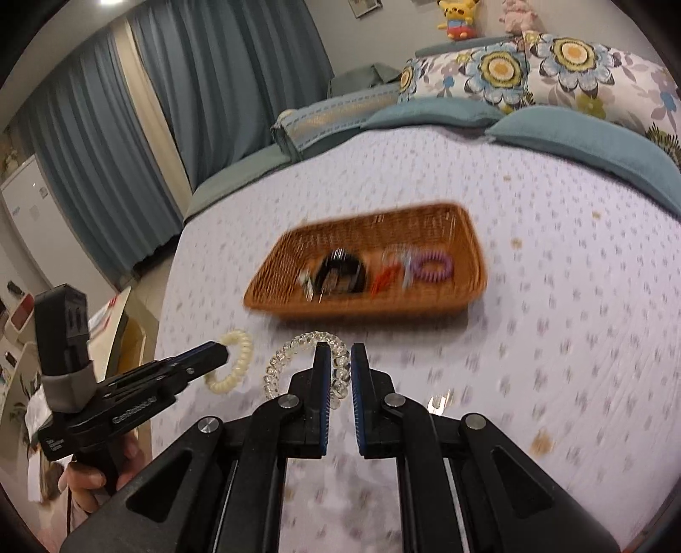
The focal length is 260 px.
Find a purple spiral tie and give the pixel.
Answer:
[434,265]

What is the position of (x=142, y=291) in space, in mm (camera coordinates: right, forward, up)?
(-1774, 1879, -74)

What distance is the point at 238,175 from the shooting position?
4.812 feet

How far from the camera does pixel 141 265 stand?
2.08 metres

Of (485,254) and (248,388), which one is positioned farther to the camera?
(485,254)

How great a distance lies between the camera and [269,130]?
2.02 metres

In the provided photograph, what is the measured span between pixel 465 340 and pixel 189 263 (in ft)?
2.21

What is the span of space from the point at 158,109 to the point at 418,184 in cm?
220.9

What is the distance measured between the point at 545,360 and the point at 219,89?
258.7 cm

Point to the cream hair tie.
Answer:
(238, 348)

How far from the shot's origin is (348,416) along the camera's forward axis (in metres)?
0.23

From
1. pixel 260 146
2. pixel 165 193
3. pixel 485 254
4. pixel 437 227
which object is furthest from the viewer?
pixel 260 146

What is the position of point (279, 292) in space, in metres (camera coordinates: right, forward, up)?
(-0.085, 0.371, -0.014)

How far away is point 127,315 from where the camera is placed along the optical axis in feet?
2.54

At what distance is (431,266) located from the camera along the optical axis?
0.32 m

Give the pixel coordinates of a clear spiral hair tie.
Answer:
[293, 344]

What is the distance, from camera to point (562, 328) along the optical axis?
19.9 centimetres

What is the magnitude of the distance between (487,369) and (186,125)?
2.39 meters

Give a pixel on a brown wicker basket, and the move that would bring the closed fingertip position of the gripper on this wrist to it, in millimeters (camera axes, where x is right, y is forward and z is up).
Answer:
(467, 230), offset (152, 151, 99)

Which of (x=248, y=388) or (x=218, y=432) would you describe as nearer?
(x=218, y=432)

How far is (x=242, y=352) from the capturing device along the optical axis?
0.608 feet
